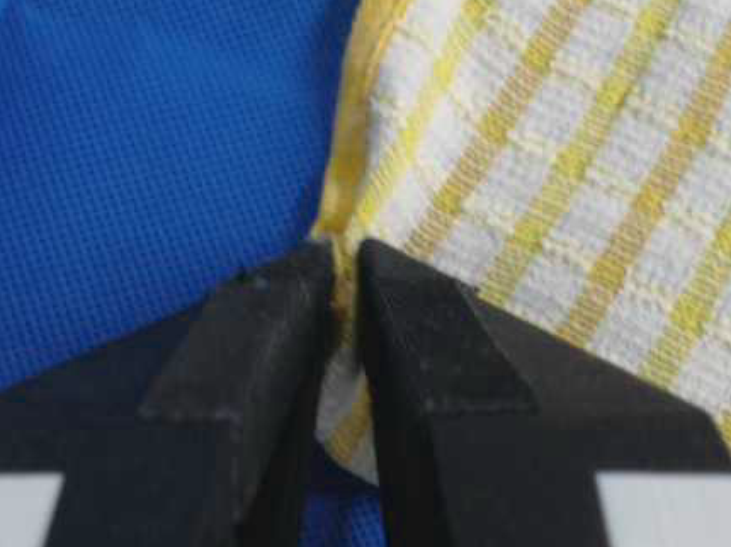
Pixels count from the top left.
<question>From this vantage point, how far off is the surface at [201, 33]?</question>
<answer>17.3 cm</answer>
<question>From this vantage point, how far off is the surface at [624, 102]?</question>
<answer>18.1 cm</answer>
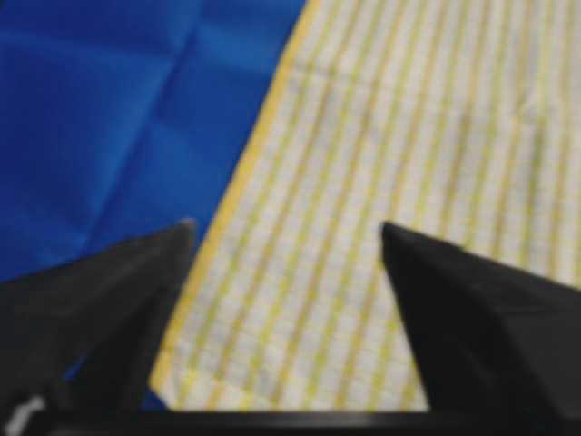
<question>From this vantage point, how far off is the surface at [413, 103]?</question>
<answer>31.7 cm</answer>
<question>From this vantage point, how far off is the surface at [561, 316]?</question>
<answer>8.3 cm</answer>
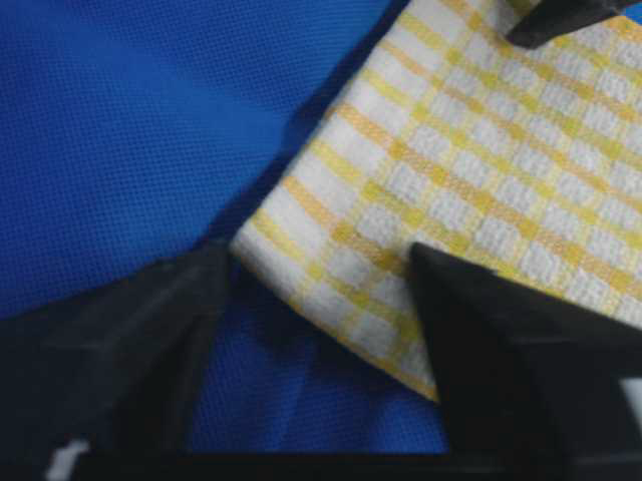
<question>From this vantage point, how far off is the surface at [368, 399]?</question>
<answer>15.0 cm</answer>
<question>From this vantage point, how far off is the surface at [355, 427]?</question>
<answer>14.8 cm</answer>
